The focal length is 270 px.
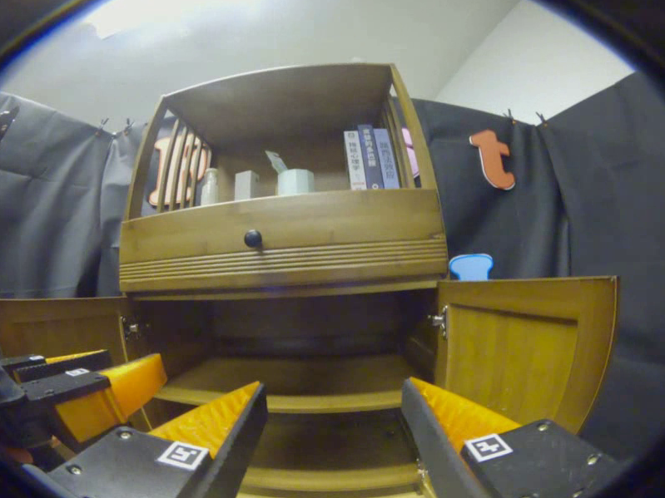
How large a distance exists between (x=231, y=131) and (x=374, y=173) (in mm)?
500

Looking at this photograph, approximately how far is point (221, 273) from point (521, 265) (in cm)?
93.3

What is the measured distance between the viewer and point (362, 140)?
68.4cm

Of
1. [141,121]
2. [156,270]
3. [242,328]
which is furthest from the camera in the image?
[141,121]

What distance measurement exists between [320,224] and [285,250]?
69mm

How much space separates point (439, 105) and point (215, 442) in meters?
1.290

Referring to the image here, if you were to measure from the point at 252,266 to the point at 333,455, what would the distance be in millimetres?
595

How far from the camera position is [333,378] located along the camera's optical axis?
45.0 centimetres

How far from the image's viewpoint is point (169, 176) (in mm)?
637

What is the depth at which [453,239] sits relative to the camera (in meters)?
0.826

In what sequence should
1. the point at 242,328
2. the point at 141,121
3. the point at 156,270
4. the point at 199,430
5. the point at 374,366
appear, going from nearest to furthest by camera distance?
the point at 199,430 < the point at 156,270 < the point at 374,366 < the point at 242,328 < the point at 141,121

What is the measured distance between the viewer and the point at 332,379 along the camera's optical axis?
0.445m

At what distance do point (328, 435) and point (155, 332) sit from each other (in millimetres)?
571

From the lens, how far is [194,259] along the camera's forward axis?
391 millimetres

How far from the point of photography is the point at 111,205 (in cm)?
73.5

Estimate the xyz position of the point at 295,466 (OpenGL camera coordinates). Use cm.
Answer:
(-9.2, -60.7, -44.3)

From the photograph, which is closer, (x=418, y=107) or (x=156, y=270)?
(x=156, y=270)

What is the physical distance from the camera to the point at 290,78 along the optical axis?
0.564m

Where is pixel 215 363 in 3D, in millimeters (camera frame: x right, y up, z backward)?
(-279, -303, -535)

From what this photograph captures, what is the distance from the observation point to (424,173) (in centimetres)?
45.2

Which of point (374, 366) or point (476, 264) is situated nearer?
point (374, 366)

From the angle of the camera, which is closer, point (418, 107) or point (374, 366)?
point (374, 366)

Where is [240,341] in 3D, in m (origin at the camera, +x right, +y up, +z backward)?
(-0.255, -0.283, -0.659)
